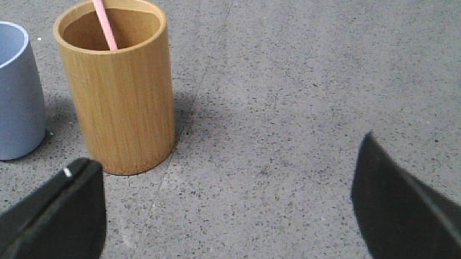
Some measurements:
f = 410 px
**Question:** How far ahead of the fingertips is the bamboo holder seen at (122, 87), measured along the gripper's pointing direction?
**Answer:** 17.7 centimetres

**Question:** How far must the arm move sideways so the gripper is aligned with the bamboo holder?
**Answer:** 7.4 centimetres to the left

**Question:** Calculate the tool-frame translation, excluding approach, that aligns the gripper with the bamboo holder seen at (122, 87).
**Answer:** 7.4 centimetres to the left, 4.5 centimetres down

